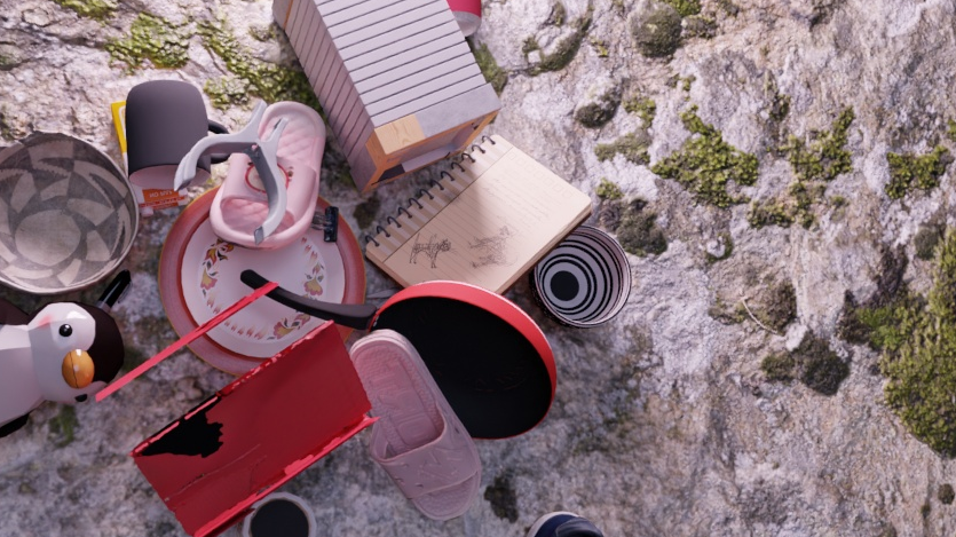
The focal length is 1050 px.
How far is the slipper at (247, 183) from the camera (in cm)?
115.1
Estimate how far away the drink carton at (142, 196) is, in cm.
115.7
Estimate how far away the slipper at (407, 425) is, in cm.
111.2
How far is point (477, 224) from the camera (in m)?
1.193
